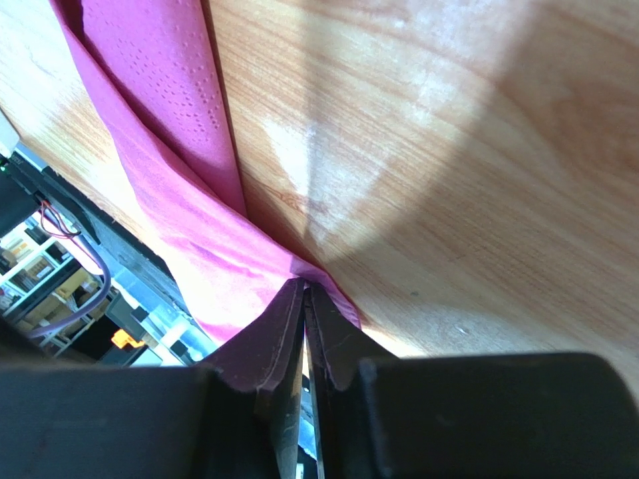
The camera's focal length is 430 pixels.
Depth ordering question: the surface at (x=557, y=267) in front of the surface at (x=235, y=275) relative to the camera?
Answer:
yes
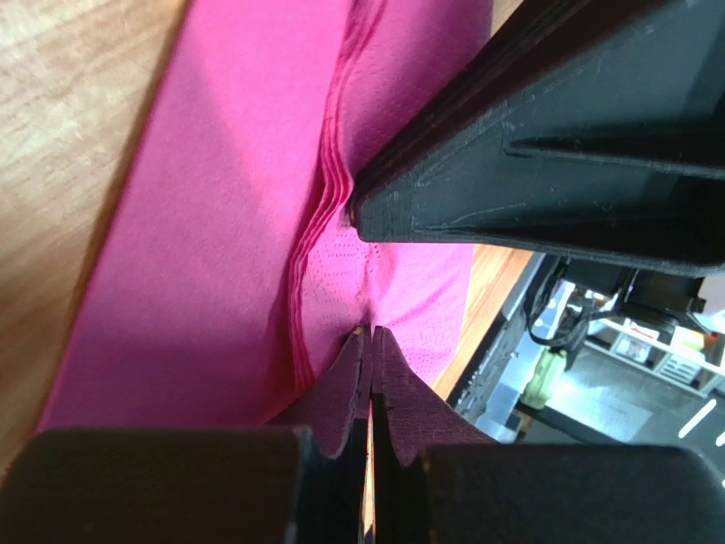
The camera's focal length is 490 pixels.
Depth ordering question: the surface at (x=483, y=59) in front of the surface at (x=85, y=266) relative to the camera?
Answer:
no
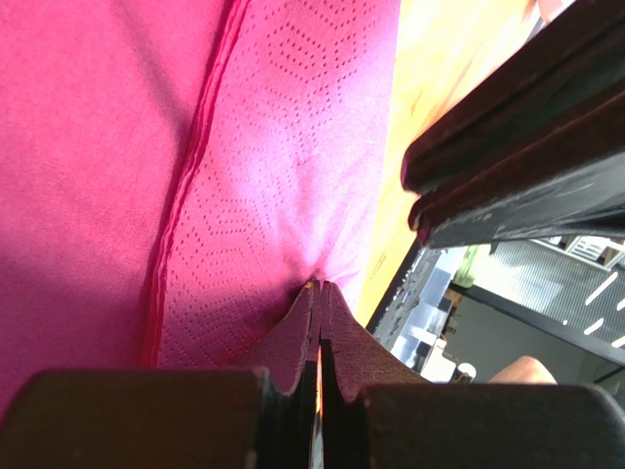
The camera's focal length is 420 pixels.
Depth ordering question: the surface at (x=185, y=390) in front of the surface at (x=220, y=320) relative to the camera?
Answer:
yes
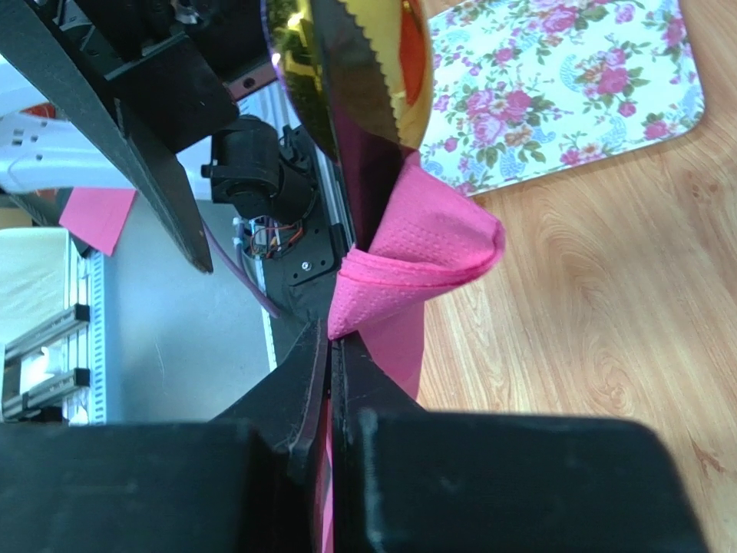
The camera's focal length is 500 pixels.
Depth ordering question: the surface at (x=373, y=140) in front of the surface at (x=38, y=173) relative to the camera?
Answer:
yes
